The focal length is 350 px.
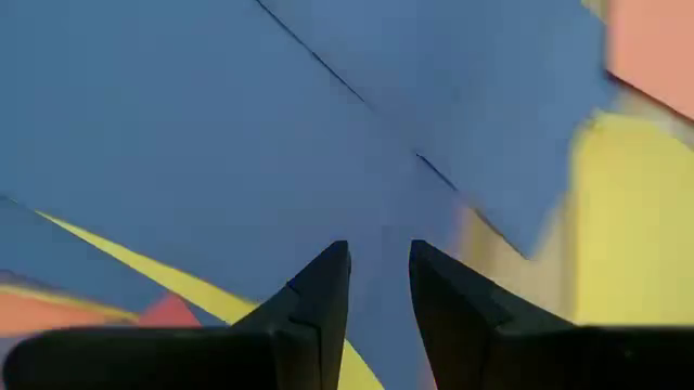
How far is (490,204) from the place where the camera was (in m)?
0.221

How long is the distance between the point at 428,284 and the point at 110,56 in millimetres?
187

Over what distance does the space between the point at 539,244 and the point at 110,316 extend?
0.239 meters

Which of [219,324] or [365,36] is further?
[365,36]

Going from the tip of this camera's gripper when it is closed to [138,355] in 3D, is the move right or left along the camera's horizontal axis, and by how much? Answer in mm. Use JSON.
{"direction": "left", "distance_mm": 31}

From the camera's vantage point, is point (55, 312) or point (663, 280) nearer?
point (55, 312)

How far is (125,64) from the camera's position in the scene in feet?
0.570

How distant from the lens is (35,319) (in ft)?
0.463

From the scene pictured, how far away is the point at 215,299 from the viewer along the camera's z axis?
161 mm

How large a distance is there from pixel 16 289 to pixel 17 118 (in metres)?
0.075

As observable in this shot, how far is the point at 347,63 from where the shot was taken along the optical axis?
21.3 cm

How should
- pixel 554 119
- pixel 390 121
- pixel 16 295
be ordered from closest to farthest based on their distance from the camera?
pixel 16 295, pixel 390 121, pixel 554 119

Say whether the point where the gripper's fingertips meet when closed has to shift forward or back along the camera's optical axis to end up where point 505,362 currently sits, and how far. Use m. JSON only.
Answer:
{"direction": "back", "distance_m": 0.056}

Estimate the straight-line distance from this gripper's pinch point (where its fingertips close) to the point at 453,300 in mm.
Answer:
39

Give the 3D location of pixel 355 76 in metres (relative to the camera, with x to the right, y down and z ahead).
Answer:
(0.003, -0.074, 0.212)

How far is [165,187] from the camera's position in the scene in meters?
0.166

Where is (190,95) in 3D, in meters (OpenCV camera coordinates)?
(-0.082, -0.053, 0.180)

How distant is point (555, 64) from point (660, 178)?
12.2cm

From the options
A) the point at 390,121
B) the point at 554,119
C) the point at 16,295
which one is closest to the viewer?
the point at 16,295

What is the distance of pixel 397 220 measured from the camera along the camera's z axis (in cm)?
19.9

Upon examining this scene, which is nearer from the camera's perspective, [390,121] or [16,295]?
[16,295]

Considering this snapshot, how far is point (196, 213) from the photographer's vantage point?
0.551ft

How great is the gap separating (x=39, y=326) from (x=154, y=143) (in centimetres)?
8.9

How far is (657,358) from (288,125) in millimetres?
179

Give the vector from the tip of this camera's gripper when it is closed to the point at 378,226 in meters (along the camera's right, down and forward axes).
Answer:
(0.006, -0.003, 0.085)

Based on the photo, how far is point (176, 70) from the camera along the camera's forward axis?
0.181 m

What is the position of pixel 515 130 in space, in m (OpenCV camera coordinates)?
(0.114, -0.047, 0.241)
